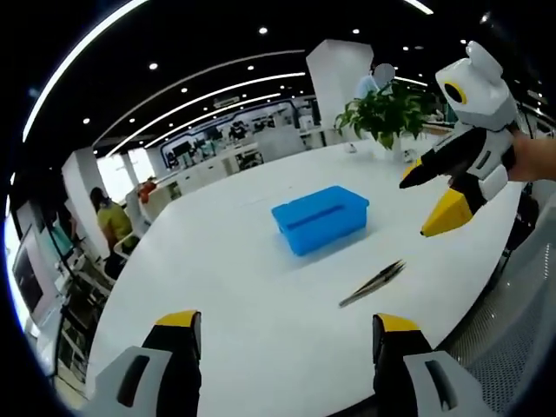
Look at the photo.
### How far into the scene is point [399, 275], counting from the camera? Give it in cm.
22.9 centimeters.

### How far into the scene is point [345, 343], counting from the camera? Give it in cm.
17.5 centimeters.

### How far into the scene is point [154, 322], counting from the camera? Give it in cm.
24.5 centimeters.

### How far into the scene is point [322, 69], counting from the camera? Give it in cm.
253.3 centimeters.

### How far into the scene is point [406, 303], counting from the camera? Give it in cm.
18.9 centimeters.

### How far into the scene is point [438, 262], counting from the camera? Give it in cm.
21.8 centimeters.

